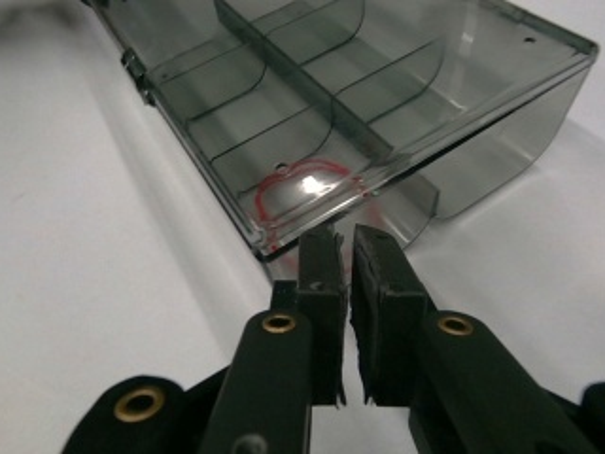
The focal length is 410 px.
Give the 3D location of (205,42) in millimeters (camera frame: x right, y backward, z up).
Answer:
(-58, -245, 110)

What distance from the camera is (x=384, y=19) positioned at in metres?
0.21

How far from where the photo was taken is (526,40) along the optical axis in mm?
143

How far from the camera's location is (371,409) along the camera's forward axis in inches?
4.82

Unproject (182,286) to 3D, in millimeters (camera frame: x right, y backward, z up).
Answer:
(-45, -156, -23)

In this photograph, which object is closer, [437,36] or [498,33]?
[498,33]

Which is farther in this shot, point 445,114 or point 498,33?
point 445,114

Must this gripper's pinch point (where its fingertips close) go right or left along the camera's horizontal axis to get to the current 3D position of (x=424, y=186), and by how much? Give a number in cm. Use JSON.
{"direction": "right", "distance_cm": 2.8}

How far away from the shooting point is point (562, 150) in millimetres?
167

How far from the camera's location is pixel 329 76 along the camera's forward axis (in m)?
0.21

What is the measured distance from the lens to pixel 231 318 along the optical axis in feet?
0.48

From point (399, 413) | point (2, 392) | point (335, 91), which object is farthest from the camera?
point (335, 91)

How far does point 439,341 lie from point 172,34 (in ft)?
0.77

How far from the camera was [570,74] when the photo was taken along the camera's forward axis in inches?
4.96

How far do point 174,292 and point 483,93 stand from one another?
14.9 centimetres

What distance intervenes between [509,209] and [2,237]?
215 mm

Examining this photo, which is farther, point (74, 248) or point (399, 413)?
point (74, 248)

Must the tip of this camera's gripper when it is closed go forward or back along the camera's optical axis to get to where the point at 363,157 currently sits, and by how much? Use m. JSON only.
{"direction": "forward", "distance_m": 0.061}

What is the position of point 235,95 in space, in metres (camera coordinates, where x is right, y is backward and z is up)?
(-0.035, -0.213, 0.068)

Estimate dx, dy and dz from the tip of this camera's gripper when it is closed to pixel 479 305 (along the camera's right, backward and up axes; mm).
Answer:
(50, -23, -19)

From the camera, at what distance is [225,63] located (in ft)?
0.74

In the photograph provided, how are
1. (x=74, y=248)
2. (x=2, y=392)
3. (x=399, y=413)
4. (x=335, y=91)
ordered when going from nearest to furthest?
(x=399, y=413), (x=2, y=392), (x=74, y=248), (x=335, y=91)

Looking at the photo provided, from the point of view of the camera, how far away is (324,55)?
0.729ft

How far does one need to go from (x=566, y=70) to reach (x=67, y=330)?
0.19m

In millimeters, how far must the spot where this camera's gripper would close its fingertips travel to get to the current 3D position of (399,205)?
27

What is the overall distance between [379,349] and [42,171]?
0.660 feet

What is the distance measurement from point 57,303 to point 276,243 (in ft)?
0.35
